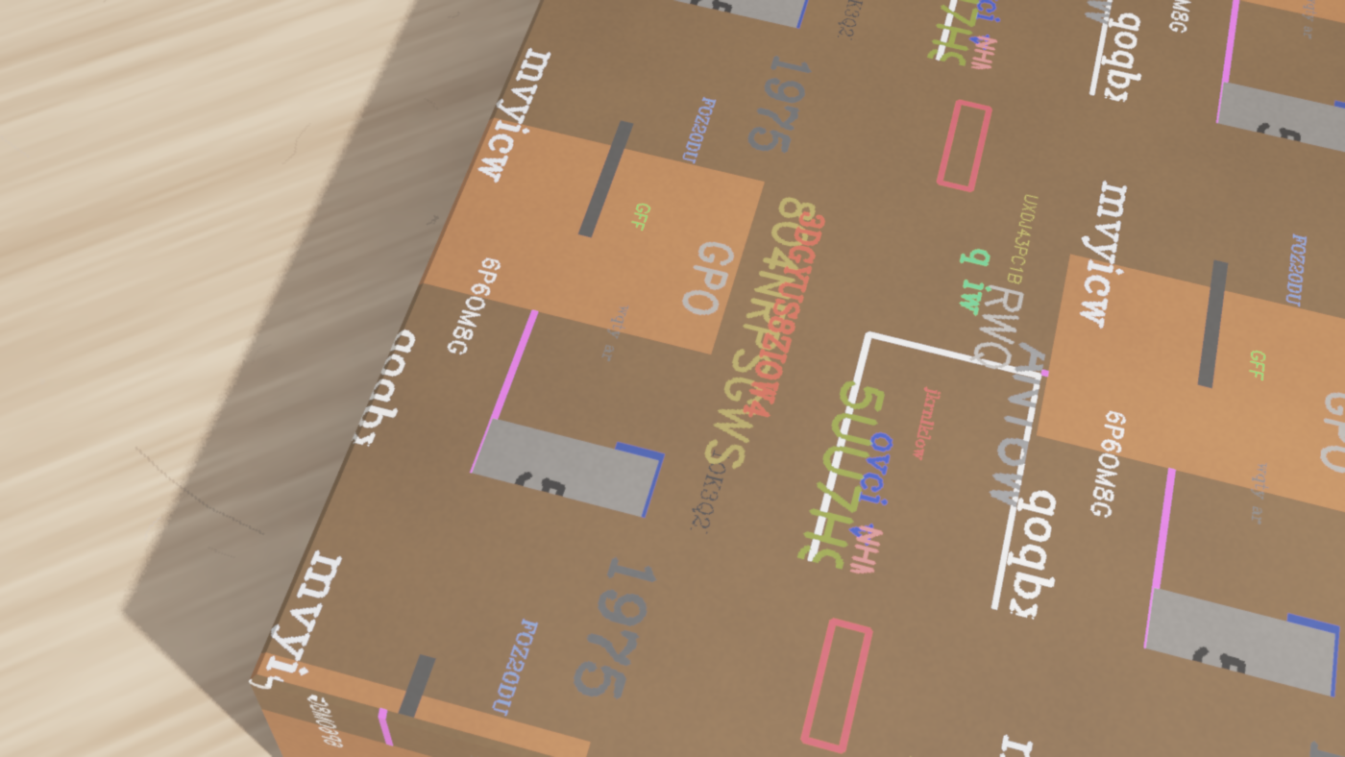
At what distance from the camera does the point at (1338, 9) appear?
1. 36.0 inches 2. 19.2 inches 3. 10.3 inches
Answer: 3
How much distance separates the camera from the point at (867, 529)?
1. 4.6 inches 2. 2.5 inches 3. 8.4 inches 4. 1.4 inches
Answer: 3
So is the point at (8, 326) further from the camera than 20 inches, would you say?
1. No 2. Yes
Answer: 1
Can you tell if the point at (1108, 207) is closer to the camera than the point at (530, 11)?
1. Yes 2. No
Answer: 1
Judging from the image, how far is the point at (1338, 9) from the point at (867, 529)?
1. 4.6 inches 2. 3.2 inches 3. 6.7 inches
Answer: 1
Please report the distance between the lens and the point at (397, 624).
1. 15.6 inches 2. 8.0 inches 3. 4.1 inches
Answer: 2
What is the depth value of the point at (623, 91)?
1. 16.6 inches 2. 9.7 inches
Answer: 2
